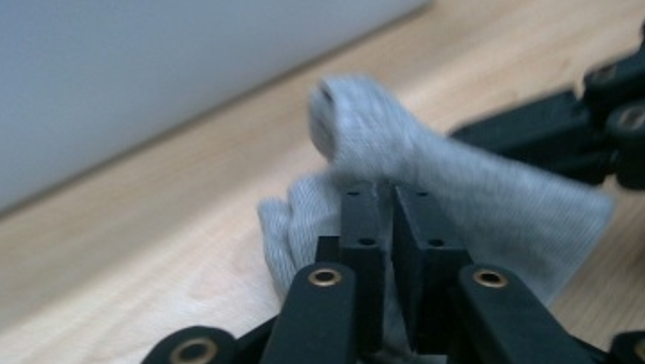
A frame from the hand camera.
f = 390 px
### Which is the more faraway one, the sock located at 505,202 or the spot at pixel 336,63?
spot at pixel 336,63

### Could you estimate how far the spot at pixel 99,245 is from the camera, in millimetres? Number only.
136

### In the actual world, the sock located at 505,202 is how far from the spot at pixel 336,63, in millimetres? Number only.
141

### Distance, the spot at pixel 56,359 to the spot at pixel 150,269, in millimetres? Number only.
33

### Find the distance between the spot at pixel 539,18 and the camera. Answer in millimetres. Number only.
237

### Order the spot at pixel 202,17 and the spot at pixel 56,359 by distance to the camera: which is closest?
spot at pixel 56,359

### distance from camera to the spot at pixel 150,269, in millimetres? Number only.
130

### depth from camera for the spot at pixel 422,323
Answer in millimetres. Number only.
70

